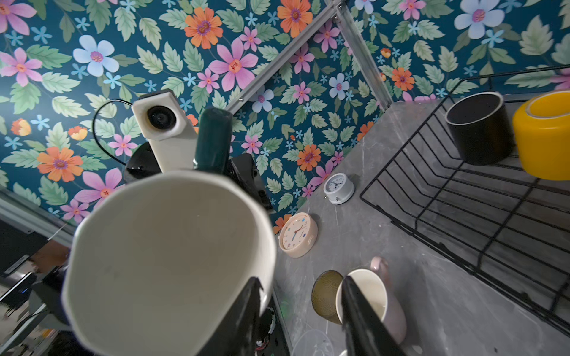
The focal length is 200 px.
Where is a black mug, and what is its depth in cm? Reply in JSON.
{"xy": [476, 117], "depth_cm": 33.4}
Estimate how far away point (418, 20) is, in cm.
52.8
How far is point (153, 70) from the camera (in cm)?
55.7
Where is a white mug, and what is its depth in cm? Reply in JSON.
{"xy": [375, 284], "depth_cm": 31.4}
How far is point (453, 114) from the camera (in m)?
0.371
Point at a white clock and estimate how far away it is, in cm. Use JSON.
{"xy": [339, 187], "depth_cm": 58.0}
